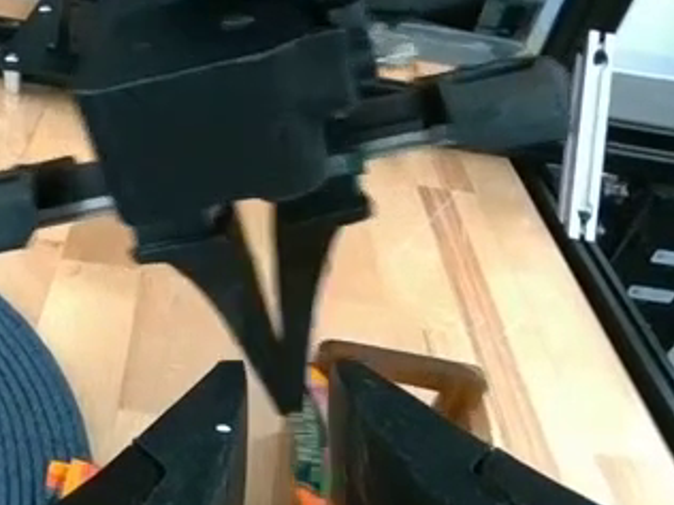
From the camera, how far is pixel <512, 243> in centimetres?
50.4 cm
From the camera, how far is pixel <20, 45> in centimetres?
50.3 cm
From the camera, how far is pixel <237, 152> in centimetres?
14.3 cm
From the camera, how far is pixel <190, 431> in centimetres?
7.6 cm
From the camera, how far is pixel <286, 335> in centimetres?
22.1 cm
